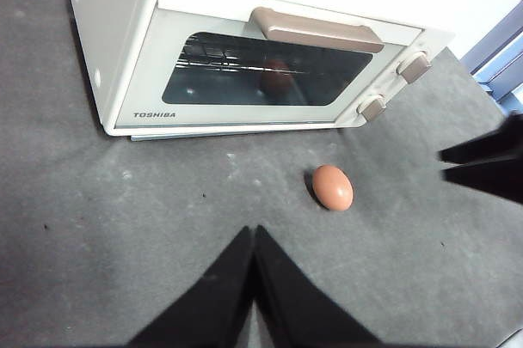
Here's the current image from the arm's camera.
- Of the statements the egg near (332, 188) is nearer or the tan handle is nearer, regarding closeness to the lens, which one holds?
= the tan handle is nearer
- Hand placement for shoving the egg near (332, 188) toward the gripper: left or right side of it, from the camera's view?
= right
